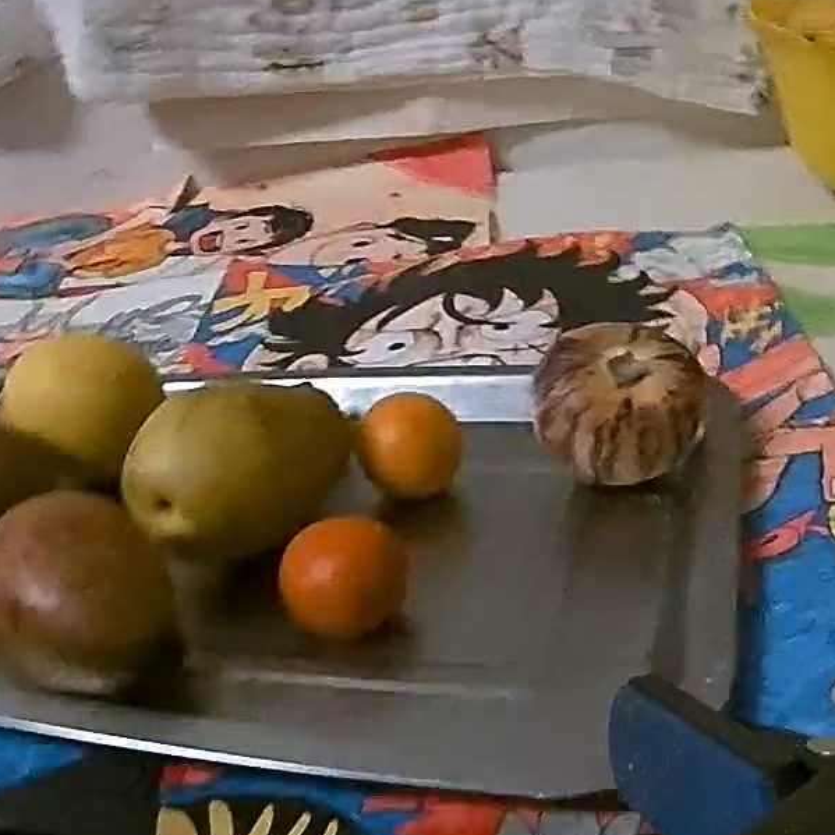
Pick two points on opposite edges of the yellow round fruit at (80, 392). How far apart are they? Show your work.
Actual span ≈ 4.5 cm
Opposite edges: (50, 444), (113, 338)
Span in the image = √((113 - 50)² + (444 - 338)²) = 123 px
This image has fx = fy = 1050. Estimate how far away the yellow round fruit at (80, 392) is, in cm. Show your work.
Depth = focal length · actual span / span in the image = 1050 · 4.5 / 123 = 38.4 cm
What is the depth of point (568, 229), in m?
0.542
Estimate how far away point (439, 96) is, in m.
0.621
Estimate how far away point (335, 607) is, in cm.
26.4
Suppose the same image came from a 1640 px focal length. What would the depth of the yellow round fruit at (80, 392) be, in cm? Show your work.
Depth = focal length · actual span / span in the image = 1640 · 4.5 / 123 = 60.0 cm
